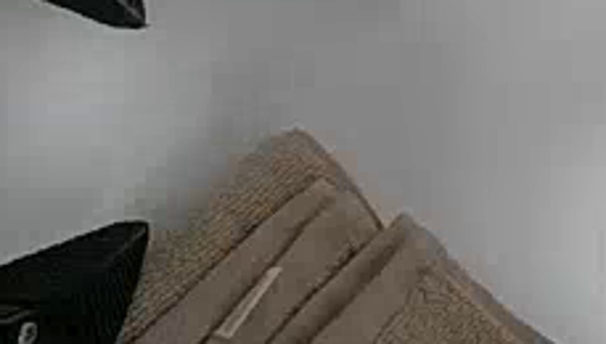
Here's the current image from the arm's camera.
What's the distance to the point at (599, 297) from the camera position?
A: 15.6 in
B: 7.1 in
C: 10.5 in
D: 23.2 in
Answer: C
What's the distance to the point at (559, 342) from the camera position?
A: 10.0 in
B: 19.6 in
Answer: A
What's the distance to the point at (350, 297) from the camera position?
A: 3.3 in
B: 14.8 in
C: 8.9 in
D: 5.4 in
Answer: C
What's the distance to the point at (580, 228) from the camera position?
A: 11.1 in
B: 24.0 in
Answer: A
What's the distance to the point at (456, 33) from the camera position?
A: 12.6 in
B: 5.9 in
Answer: A
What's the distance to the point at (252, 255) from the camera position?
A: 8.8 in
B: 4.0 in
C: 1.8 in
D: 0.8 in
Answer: A
